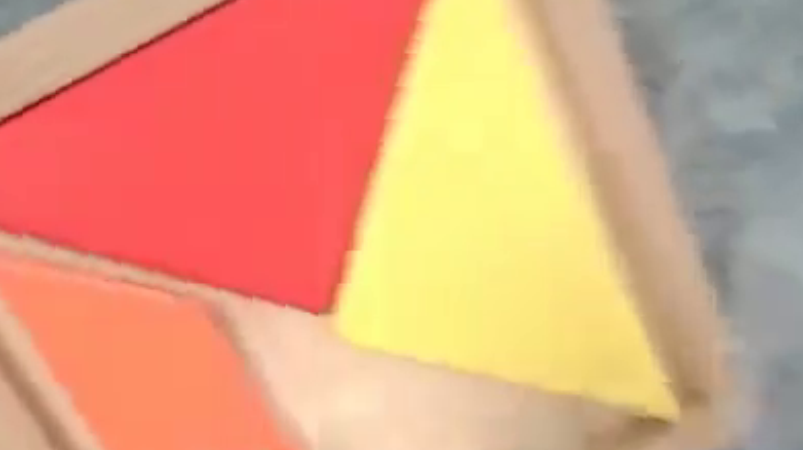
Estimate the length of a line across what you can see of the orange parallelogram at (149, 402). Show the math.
True size ~ 2.6 cm
Edges: (96, 438), (233, 347)
Apparent size = sqrt((233 - 96)**2 + (438 - 347)**2) = 164 px
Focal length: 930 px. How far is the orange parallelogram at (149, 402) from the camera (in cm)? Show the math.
Distance from the camera = focal length * true size / apparent size = 930 * 2.6 / 164 = 14.7 cm
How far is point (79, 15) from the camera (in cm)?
13.6
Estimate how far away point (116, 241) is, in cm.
14.4
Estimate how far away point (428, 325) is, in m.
0.160
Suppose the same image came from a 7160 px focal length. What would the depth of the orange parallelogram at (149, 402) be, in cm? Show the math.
Distance from the camera = focal length * true size / apparent size = 7160 * 2.6 / 164 = 113.5 cm
